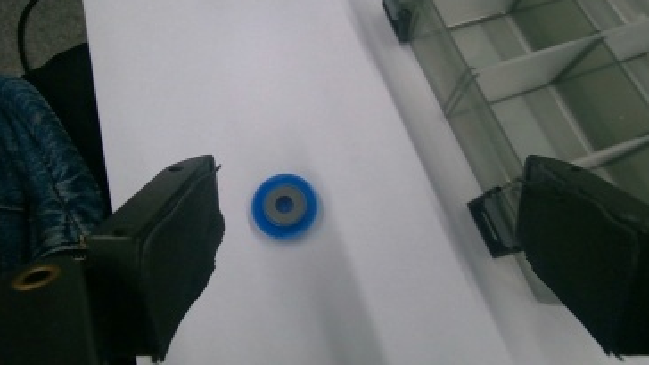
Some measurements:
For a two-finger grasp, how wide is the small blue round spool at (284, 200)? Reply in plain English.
Edge to edge, the small blue round spool at (284, 200) spans 29 mm.

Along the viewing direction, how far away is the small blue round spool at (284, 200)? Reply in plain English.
In this image, the depth of the small blue round spool at (284, 200) is roughly 175 mm.

